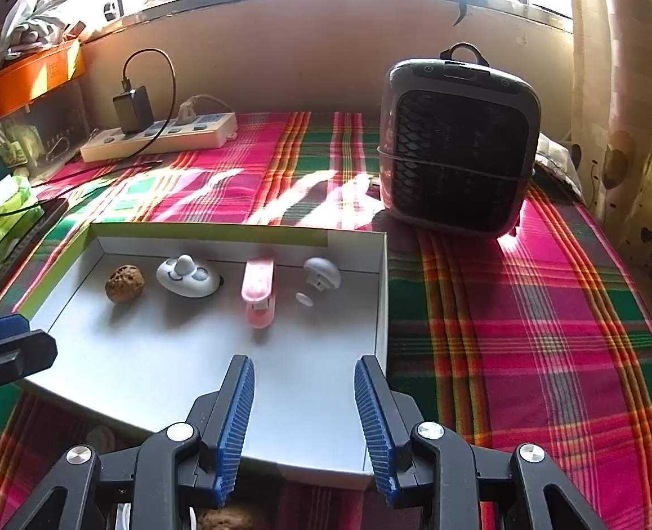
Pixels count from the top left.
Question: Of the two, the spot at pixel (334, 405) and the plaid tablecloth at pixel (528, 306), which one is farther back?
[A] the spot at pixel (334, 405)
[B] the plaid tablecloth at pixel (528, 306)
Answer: B

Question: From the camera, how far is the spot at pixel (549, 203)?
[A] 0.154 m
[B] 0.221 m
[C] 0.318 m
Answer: C

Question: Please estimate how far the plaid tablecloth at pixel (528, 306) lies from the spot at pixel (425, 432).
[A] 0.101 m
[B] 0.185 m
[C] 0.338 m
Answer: B

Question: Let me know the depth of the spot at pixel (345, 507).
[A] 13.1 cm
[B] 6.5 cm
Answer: A

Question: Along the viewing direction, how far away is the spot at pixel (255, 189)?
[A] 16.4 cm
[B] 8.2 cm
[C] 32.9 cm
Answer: C

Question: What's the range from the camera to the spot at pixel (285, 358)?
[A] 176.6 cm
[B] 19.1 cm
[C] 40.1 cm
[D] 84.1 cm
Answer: B

